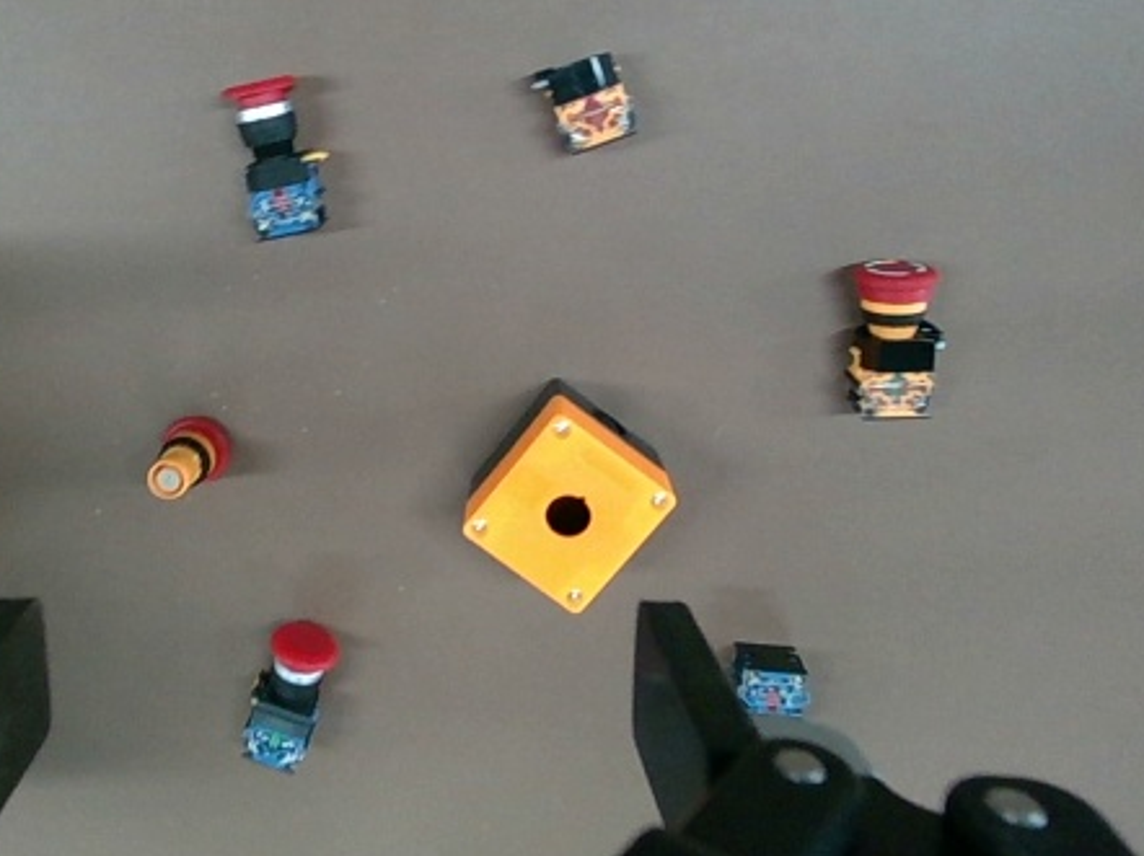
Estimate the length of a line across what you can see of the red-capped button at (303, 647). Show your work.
Actual size ~ 3.6 cm
Endpoints: (273, 647), (337, 647)
Size in the image = 337 - 273 = 64 px
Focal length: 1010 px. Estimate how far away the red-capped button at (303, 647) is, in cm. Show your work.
Depth = focal length * actual size / size in the image = 1010 * 3.6 / 64 = 56.8 cm
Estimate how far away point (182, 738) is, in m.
0.600
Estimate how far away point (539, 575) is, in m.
0.488
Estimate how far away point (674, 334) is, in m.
0.521
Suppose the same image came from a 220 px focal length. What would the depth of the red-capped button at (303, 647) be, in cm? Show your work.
Depth = focal length * actual size / size in the image = 220 * 3.6 / 64 = 12.4 cm
